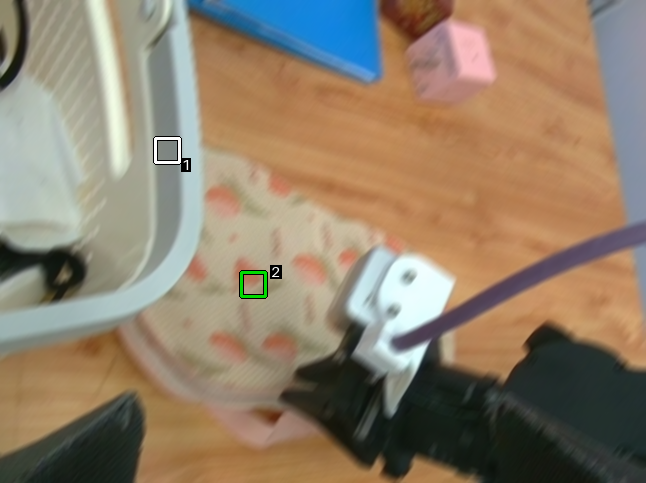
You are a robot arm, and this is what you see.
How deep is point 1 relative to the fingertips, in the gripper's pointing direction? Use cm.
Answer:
Roughly 13.1 centimeters
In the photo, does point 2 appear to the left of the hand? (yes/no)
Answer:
Yes
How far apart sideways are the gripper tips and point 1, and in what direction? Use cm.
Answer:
6.2 centimeters to the left
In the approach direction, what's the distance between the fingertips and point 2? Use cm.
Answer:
Roughly 22.6 centimeters
